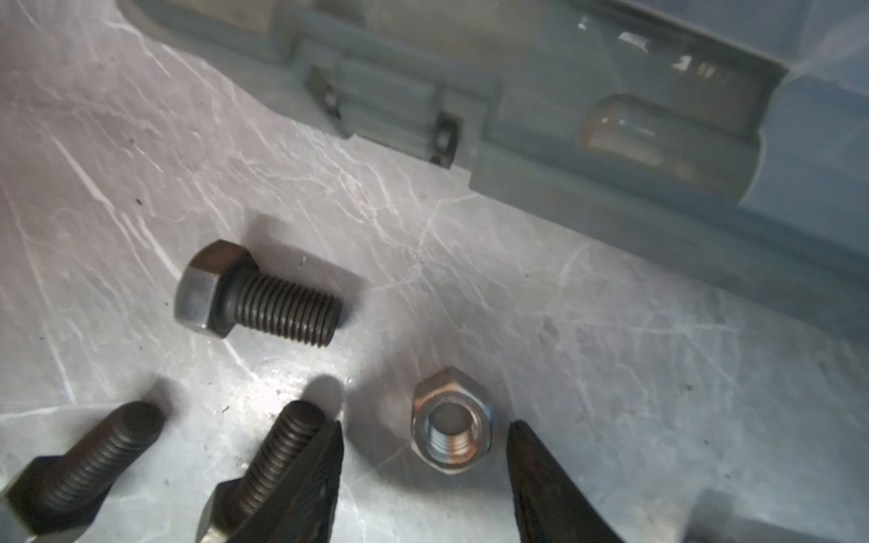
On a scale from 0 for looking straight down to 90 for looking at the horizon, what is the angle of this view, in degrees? 4
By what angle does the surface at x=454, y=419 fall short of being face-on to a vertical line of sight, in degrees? 4
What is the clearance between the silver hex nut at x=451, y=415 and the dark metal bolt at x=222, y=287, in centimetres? 2.9
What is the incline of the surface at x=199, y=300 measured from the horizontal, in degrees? 6
